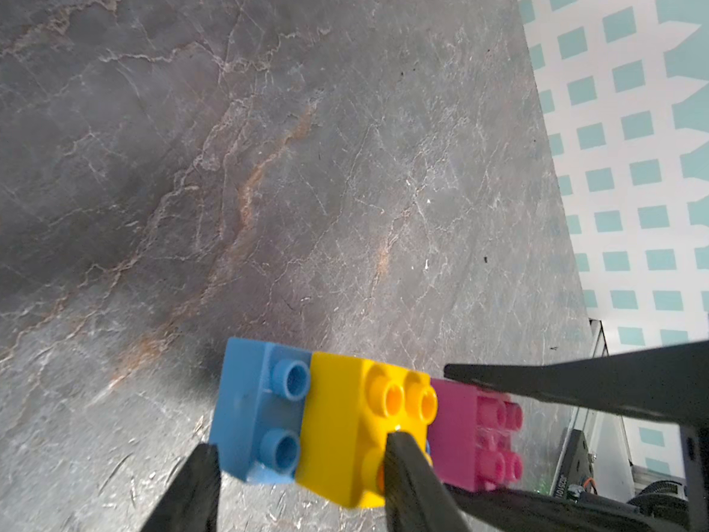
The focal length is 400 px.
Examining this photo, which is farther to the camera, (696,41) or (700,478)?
(696,41)

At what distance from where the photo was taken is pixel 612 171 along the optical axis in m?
0.607

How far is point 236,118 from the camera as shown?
18.7cm

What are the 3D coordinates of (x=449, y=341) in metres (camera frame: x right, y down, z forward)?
(0.072, 0.054, 0.336)

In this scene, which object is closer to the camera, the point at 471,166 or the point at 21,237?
the point at 21,237

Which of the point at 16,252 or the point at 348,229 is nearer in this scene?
the point at 16,252

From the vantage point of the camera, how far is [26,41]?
12.0 cm

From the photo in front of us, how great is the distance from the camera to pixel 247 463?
0.320 ft

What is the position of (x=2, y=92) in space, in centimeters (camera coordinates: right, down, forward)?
(-11.7, -5.4, 11.5)

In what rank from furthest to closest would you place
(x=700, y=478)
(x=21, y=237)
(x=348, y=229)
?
1. (x=348, y=229)
2. (x=700, y=478)
3. (x=21, y=237)

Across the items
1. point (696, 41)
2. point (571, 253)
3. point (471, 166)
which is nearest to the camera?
point (471, 166)

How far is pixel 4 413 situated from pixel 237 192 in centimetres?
11.8

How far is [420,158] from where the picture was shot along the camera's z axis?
1.050ft

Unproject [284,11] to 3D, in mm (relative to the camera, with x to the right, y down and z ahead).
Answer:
(-40, -134, 215)

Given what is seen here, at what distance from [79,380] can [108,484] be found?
1.47 inches

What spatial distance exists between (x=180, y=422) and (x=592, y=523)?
0.467 ft

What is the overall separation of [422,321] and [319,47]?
0.190 metres

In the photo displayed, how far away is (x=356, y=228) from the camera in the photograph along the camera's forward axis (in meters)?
0.255

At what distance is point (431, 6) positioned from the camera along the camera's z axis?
35.0cm

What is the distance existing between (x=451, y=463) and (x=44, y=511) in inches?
5.39

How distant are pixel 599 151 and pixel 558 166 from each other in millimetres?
53

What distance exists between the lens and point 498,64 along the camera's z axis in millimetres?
466

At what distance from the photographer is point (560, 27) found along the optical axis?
0.560 meters
